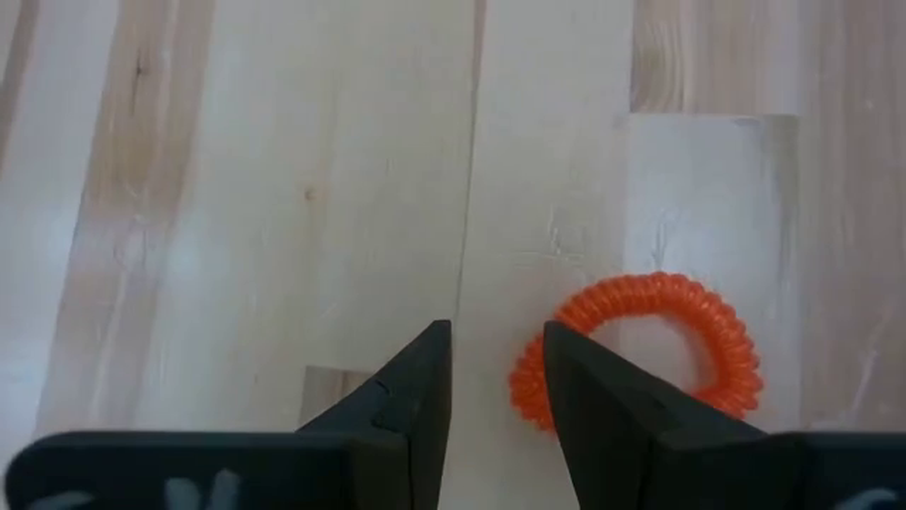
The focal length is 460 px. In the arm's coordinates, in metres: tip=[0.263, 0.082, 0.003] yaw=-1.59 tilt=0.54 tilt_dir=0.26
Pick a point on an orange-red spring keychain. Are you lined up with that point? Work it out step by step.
Orange-red spring keychain: pixel (624, 296)
Going straight down, the gripper lands at: (504, 335)
Gap right in the picture ≈ 0.031 m
Gap up in the picture ≈ 0.010 m
Picture right, in the arm's axes = (cos(yaw), sin(yaw)) = (cos(-1.59), sin(-1.59)) = (-0.019, -1.000)
Picture up, in the arm's axes = (-sin(yaw), cos(yaw)) = (1.000, -0.019)
Move = gap right * picture right + gap up * picture up = 0.031 * (-0.019, -1.000) + 0.010 * (1.000, -0.019) = (0.009, -0.031) m
Target = tip + move = (0.263, 0.082) + (0.009, -0.031) = (0.272, 0.051) m
Length of the move = sqrt(0.009^2 + (-0.031)^2) = 0.032 m
Lined up (within 0.02 m)? 0.032 >= 0.02, so no
